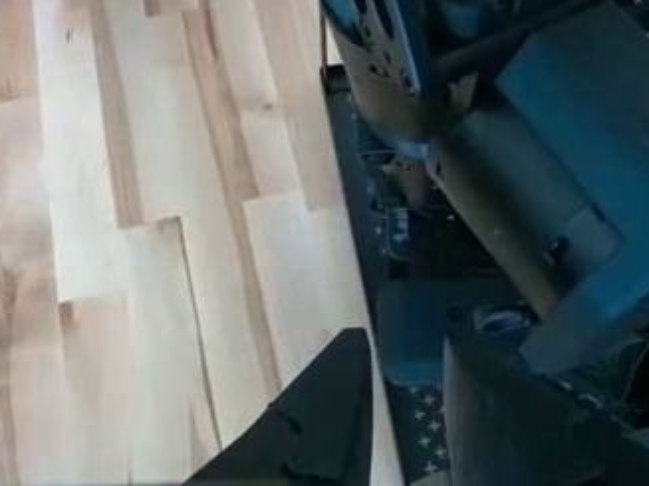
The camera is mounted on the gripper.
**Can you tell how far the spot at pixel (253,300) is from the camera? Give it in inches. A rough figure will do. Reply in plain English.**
The camera is separated from the spot at pixel (253,300) by 17 inches.

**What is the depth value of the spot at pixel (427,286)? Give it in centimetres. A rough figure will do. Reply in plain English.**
The distance between the lens and the spot at pixel (427,286) is 24 centimetres.

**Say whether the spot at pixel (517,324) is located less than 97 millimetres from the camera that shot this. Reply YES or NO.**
NO.

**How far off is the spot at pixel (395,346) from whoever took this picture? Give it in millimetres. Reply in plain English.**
Measured from the camera, the spot at pixel (395,346) is 240 millimetres away.

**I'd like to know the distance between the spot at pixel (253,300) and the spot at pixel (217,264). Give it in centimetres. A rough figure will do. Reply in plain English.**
The vector from the spot at pixel (253,300) to the spot at pixel (217,264) has a length of 4 centimetres.

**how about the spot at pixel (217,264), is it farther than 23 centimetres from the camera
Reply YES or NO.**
YES.

